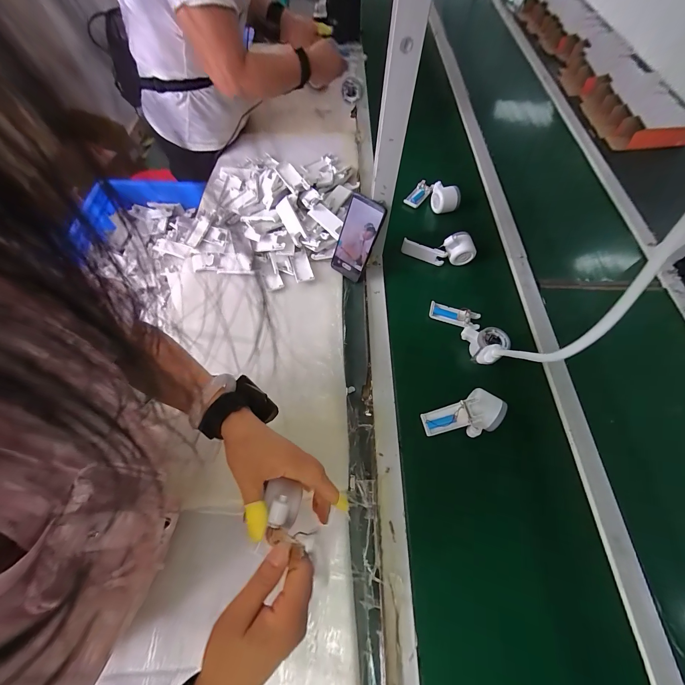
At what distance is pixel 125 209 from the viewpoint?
88.8 centimetres

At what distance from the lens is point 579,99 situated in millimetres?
1112

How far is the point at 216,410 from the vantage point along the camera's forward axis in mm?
339

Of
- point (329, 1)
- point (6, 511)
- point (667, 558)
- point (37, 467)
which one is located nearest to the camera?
point (6, 511)

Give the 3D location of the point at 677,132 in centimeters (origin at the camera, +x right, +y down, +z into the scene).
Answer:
(101.4, -63.7, 90.0)

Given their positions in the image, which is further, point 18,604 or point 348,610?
point 348,610

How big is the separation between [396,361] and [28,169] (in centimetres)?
100.5

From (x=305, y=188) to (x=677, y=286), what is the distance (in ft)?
2.936

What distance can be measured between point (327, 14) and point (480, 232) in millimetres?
892

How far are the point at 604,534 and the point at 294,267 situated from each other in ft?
2.340

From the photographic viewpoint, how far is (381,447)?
509 millimetres

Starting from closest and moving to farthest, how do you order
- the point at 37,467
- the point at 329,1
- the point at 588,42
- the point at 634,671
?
the point at 37,467, the point at 634,671, the point at 329,1, the point at 588,42

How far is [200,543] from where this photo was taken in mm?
481

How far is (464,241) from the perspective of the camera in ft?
2.145

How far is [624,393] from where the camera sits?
644mm

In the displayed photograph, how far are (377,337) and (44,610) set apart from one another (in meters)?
0.543

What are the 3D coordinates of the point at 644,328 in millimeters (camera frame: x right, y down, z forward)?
(659, -31, 648)

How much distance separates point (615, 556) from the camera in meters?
0.446

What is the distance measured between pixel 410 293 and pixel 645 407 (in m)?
0.546

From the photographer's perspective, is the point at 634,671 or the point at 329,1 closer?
the point at 634,671

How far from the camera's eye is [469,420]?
491 mm

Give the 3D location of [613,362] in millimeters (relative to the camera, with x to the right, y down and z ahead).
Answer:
(598, 45, 656)
